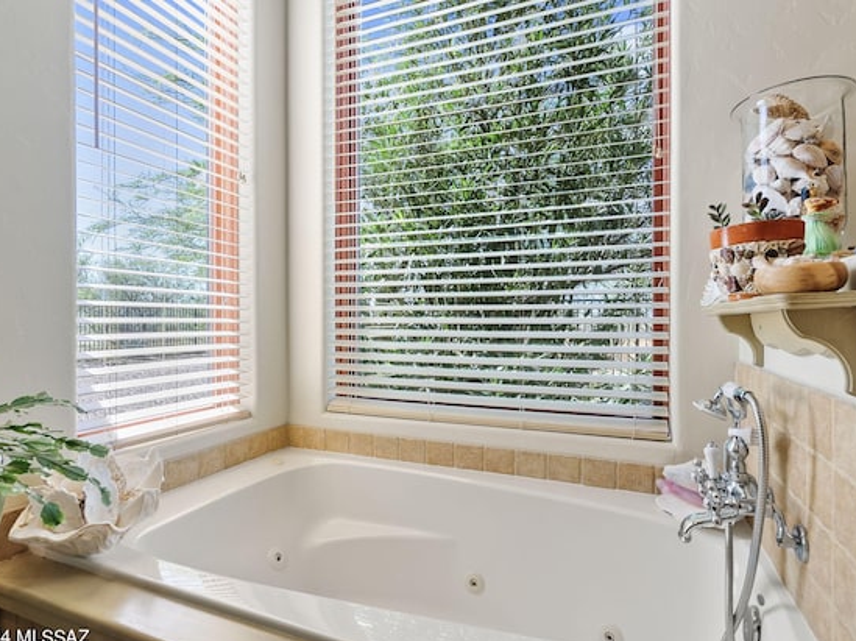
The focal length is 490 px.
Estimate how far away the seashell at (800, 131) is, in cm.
100.0
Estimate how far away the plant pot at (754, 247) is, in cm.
90.7
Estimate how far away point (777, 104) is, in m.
1.049
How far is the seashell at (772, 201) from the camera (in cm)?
99.5
